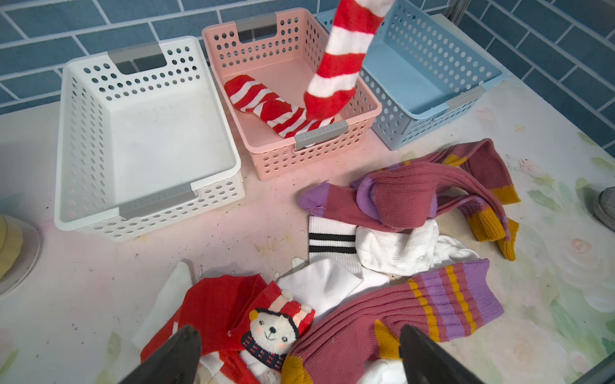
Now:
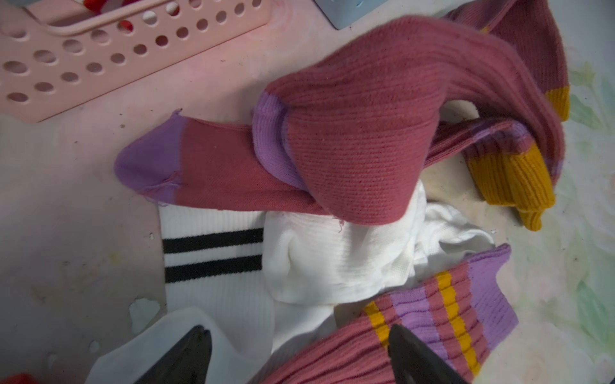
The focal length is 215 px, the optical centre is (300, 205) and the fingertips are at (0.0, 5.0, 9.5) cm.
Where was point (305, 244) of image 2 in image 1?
[377, 243]
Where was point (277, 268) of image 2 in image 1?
[364, 250]
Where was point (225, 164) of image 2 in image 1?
[344, 203]
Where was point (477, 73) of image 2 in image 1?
[452, 177]
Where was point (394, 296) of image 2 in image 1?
[422, 275]
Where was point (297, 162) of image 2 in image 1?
[378, 203]
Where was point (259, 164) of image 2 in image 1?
[357, 205]
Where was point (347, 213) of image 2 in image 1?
[399, 222]
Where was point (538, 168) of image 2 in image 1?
[493, 218]
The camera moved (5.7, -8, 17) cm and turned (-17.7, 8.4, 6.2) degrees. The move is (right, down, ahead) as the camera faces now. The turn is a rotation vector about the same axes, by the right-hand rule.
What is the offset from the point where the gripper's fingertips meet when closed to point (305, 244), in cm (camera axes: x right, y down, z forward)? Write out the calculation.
Match in image 1: (377, 243)
Lens distortion: small
With the camera's turn undone = (377, 243) rotated by (17.7, -8.4, -6.2) degrees = (343, 169)
Parallax in y = 169 - 244 = -75 px
Pixels from centre = 169 - 205 = -36 px
Depth = (focal length · move down - pixels from centre · move ahead) / parallax = (215 · (-8) - (-36) · 17) / (-75) = (-1720 - (-612)) / (-75) = -1108 / (-75) = 14.8 cm
Right of the camera ≈ 0.3 cm
Down from the camera ≈ 2.5 cm
Offset = (right, down, depth) - fingertips = (0.3, 2.5, 14.8) - (0.0, 5.0, 9.5) = (0.3, -2.5, 5.3) cm
Would closing now pinch that exact spot? no
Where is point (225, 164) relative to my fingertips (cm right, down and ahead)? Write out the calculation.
Match in image 1: (344, 203)
Lens distortion: small
With the camera's turn undone = (344, 203) rotated by (17.7, -8.4, -6.2) degrees = (309, 132)
Parallax in x = 309 - 225 = 84 px
Pixels from centre = 309 - 300 = 9 px
Depth = (focal length · move right - pixels from centre · move ahead) / parallax = (215 · 5.7 - 9 · 17) / 84 = (1225.5 - 153) / 84 = 1072.5 / 84 = 12.8 cm
Right of the camera ≈ -4.5 cm
Down from the camera ≈ -2.3 cm
Offset = (right, down, depth) - fingertips = (-4.5, -2.3, 12.8) - (0.0, 5.0, 9.5) = (-4.5, -7.3, 3.3) cm
Would closing now pinch that exact spot? no
